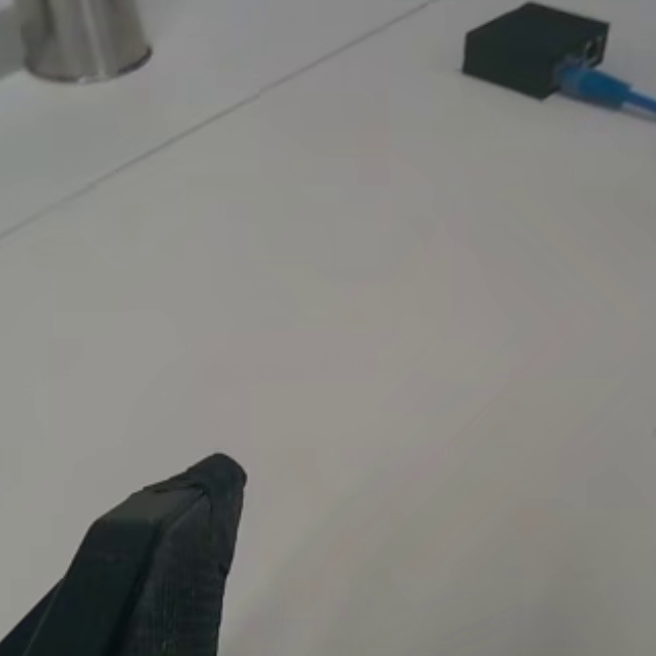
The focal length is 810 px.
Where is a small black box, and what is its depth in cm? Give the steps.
Pixel: (520, 52)
Endpoints: (470, 31), (588, 65)
Apparent size = sqrt((588 - 470)^2 + (65 - 31)^2) = 123 px
Real size: about 5.5 cm
Depth = focal length * real size / apparent size = 810 * 5.5 / 123 = 36.2 cm
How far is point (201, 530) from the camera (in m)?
0.087
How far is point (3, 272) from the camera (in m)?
0.270
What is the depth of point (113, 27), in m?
0.367
